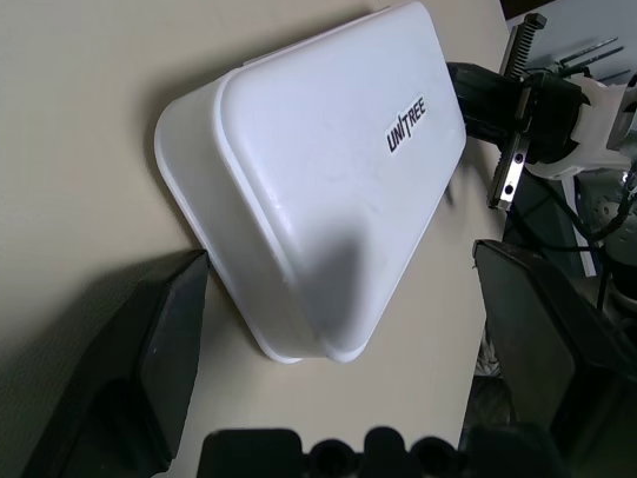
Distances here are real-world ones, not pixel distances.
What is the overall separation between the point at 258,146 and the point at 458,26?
379 millimetres

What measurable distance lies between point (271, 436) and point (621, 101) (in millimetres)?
279

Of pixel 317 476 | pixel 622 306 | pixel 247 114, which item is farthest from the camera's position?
pixel 622 306

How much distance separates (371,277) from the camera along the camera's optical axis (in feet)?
0.478

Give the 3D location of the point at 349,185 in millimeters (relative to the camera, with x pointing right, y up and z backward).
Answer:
(9, 16, -141)

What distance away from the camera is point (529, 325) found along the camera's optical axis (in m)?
0.096

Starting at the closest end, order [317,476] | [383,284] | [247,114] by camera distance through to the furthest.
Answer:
[317,476]
[247,114]
[383,284]

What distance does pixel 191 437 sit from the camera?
117 mm

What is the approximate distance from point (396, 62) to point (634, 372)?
0.489 ft

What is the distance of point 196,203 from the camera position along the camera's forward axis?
117 millimetres

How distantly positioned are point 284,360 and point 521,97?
9.44 inches

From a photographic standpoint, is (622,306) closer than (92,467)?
No

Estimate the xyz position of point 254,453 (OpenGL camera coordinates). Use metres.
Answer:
(-0.009, -0.031, -0.065)

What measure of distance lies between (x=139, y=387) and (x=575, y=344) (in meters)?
0.075

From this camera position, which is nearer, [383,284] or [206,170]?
[206,170]

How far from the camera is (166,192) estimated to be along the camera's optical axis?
0.387 ft

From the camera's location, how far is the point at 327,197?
0.428 ft

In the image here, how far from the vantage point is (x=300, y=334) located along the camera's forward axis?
0.125 meters

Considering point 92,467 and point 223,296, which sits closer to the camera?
point 92,467

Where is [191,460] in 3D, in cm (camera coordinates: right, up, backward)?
(-3.2, -5.6, -11.6)

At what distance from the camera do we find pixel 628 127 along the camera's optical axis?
0.794 feet

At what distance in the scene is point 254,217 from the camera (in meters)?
0.111
